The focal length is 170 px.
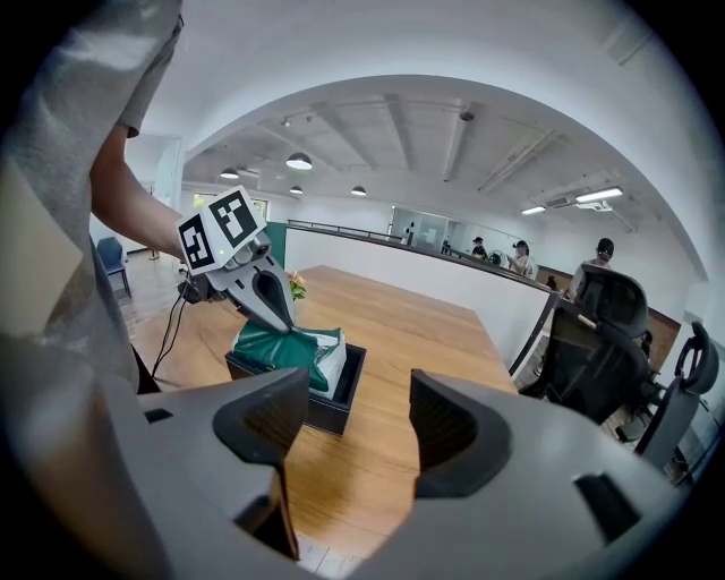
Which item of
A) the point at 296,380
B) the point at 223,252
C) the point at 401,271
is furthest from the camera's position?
the point at 401,271

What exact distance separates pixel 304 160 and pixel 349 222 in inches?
143.68

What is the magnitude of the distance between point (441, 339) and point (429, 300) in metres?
0.382

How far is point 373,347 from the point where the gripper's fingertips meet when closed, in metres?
0.378

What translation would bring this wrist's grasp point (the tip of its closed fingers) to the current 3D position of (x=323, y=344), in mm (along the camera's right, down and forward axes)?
(-49, 26, 116)

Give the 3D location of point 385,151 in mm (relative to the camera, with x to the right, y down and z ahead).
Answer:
(628, -4085, 4378)

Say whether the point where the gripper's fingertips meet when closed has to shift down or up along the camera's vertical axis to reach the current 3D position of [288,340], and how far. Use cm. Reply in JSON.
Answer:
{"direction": "down", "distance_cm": 2.2}

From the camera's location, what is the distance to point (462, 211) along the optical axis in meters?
5.180

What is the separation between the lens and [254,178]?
481.0 centimetres

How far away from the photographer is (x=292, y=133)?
347.7 centimetres

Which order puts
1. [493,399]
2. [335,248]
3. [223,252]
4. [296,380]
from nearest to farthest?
[493,399]
[296,380]
[223,252]
[335,248]

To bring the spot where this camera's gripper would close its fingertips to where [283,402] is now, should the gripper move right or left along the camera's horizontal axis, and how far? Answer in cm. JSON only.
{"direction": "left", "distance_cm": 3.7}

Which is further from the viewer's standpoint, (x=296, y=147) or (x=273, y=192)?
(x=273, y=192)

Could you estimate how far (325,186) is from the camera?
20.586ft

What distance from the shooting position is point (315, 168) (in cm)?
577.0

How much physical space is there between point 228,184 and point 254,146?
158.9cm

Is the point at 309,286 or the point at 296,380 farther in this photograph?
the point at 309,286

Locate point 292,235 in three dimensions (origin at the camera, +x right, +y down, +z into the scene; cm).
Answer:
(-55.1, -39.3, 122.7)

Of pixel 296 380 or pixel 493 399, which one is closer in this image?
pixel 493 399

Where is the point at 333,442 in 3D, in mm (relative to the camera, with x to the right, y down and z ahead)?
(-49, 246, 213)

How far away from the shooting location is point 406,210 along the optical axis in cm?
599.4

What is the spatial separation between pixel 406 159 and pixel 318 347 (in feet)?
19.955

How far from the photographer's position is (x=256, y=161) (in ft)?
14.878

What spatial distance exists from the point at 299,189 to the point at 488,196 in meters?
7.054

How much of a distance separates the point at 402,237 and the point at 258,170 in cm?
580.6

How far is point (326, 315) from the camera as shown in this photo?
0.580m

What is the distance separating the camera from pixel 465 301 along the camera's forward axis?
91.1cm
